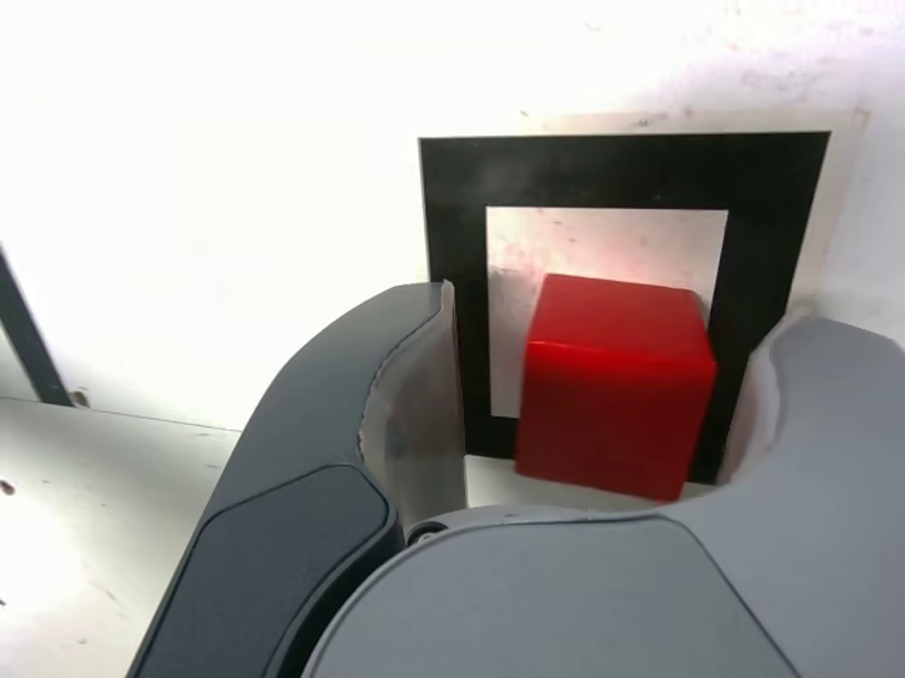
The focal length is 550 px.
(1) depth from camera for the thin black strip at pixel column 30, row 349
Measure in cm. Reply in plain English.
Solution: 23.1 cm.
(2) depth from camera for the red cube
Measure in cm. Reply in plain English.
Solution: 12.0 cm.
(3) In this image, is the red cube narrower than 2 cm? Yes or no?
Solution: No.
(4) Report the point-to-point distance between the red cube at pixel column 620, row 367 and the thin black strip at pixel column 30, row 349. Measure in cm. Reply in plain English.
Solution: It's about 24.1 cm.
